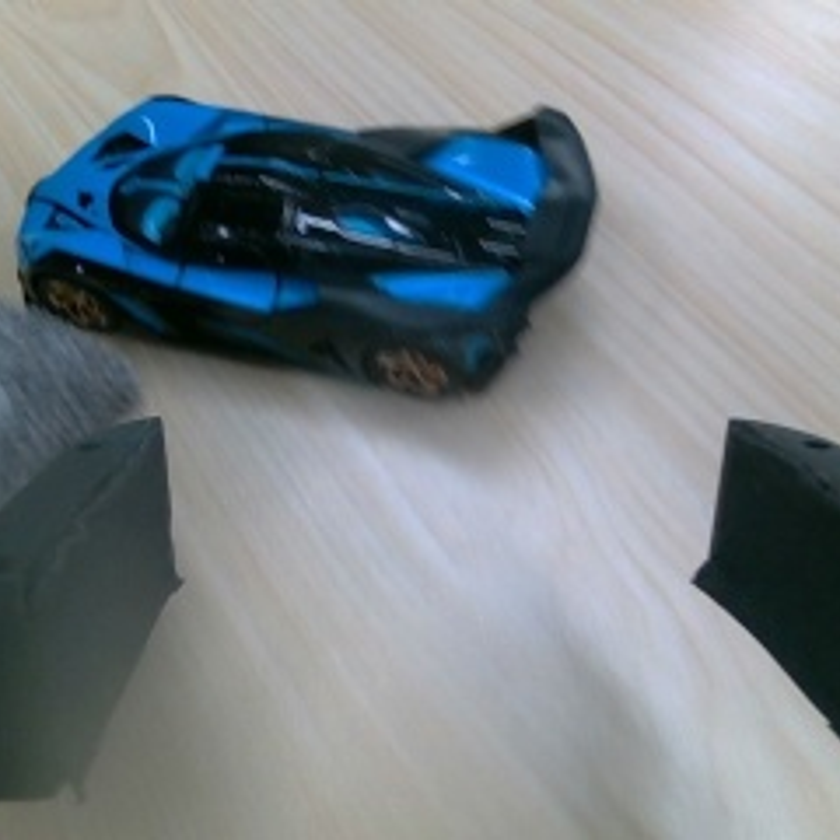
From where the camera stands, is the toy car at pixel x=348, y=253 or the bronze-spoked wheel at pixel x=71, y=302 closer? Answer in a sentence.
Looking at the toy car at pixel x=348, y=253 and the bronze-spoked wheel at pixel x=71, y=302, what sits nearer the lens is the toy car.
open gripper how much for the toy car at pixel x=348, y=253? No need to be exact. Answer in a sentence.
Side to side, the width of the toy car at pixel x=348, y=253 is about 6cm.
